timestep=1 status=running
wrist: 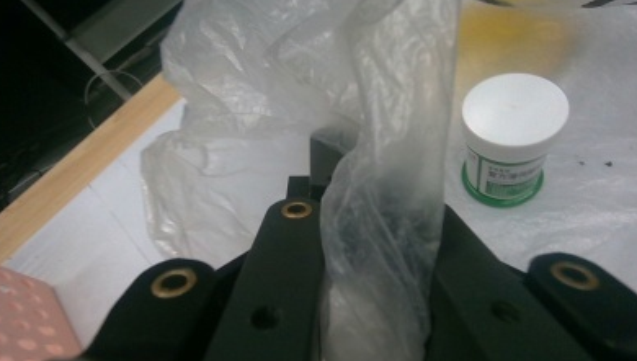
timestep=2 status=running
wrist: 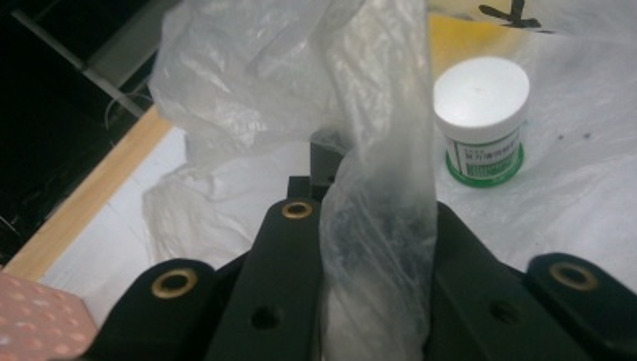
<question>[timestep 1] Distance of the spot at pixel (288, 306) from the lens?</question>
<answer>About 0.056 metres</answer>
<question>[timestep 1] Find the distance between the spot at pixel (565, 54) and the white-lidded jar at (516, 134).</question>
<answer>About 0.122 metres</answer>
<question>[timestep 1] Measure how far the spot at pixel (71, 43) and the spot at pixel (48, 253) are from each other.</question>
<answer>About 1.313 metres</answer>
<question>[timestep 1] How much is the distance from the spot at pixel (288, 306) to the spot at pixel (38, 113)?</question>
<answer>About 1.768 metres</answer>
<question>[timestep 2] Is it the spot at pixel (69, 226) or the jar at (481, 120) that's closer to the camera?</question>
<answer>The jar at (481, 120)</answer>
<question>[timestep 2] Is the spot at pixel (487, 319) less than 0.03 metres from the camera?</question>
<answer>No</answer>
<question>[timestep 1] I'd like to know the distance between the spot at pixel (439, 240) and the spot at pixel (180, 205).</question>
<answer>About 0.173 metres</answer>
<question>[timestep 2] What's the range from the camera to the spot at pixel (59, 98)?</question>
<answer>About 1.352 metres</answer>
